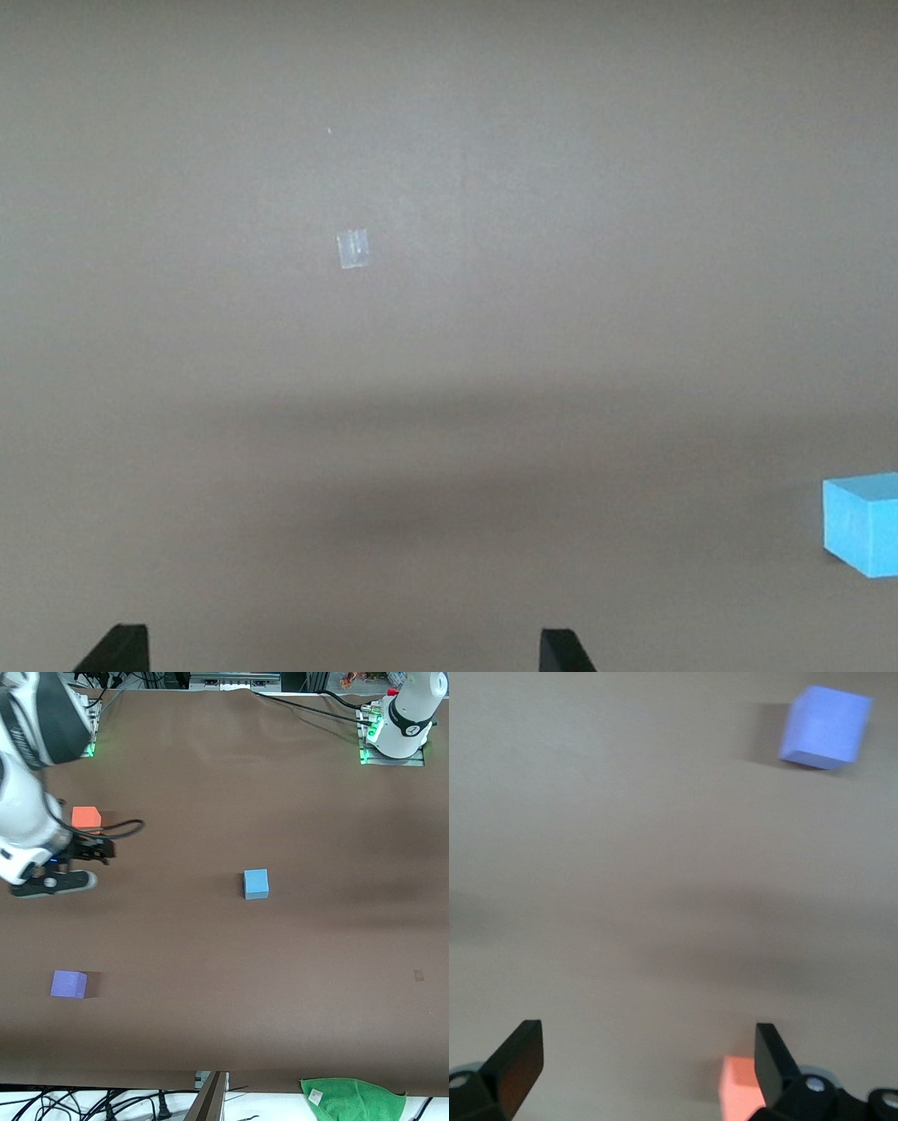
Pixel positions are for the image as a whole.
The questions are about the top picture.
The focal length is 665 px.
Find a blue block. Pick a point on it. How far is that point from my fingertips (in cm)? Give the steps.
Where the fingertips would meet: at (346, 640), depth: about 16.4 cm
Blue block: at (880, 522), depth: about 50.7 cm
Forward = object depth - fingertip depth = 50.7 - 16.4 = 34.3 cm
Right of the fingertips: about 39.0 cm
Down from the fingertips: about 4.0 cm
Distance = sqrt(forward^2 + right^2 + down^2) = sqrt(34.3^2 + 39.0^2 + 4.0^2) = 52.1 cm
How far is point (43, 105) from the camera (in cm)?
52.3
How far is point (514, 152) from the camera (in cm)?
51.2
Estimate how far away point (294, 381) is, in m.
0.555
